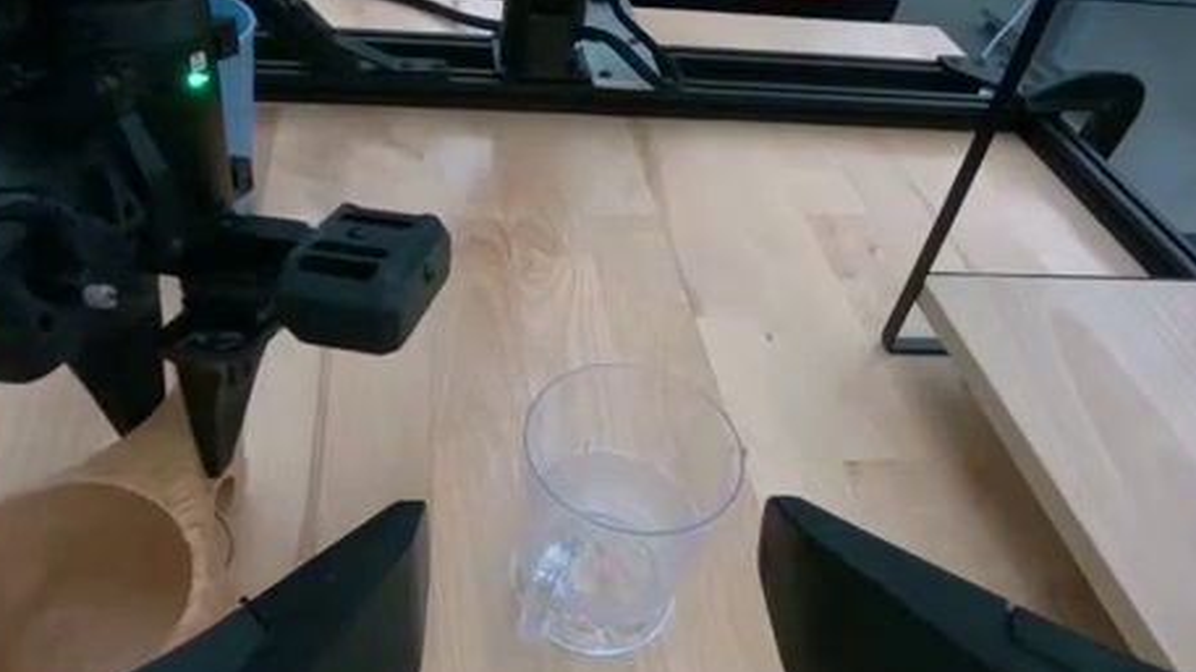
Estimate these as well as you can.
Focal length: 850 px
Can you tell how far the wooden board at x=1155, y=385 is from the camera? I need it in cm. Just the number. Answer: 37.2
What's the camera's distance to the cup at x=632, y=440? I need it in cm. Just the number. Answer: 30.7
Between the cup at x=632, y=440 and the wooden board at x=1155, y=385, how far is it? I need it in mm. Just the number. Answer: 252
